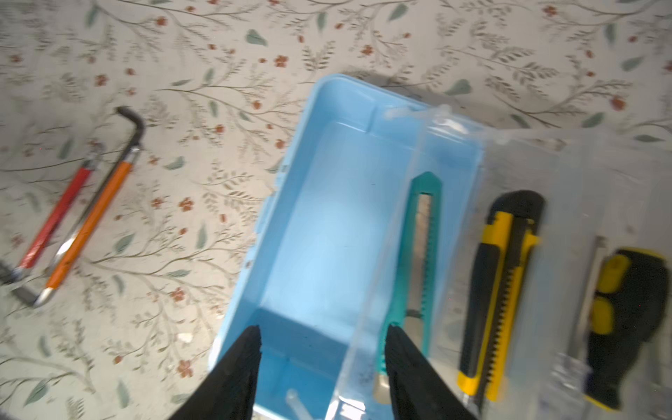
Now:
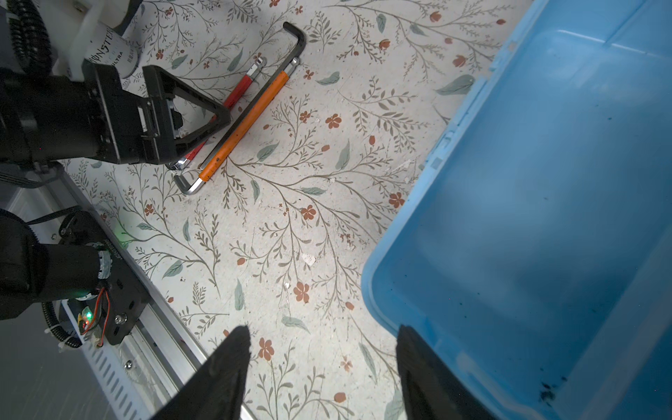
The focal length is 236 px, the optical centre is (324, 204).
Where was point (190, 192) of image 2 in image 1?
[39, 303]
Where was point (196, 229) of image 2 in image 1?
[57, 341]
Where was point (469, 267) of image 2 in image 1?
[308, 308]
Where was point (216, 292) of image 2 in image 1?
[97, 398]
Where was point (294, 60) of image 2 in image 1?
[134, 147]
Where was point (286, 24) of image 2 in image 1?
[120, 108]
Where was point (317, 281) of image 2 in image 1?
[197, 354]
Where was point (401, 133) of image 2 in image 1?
[246, 209]
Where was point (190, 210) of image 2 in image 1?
[43, 323]
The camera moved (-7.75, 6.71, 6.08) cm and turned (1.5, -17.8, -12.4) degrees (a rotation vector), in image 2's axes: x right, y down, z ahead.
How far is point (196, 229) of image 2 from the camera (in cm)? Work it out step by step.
In image 1: (57, 341)
Lens distortion: small, but non-square pixels can throw off triangulation
Depth ≈ 28.8 cm
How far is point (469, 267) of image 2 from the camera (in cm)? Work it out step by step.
In image 1: (308, 308)
Lens distortion: small, but non-square pixels can throw off triangulation
Depth ≈ 18.7 cm
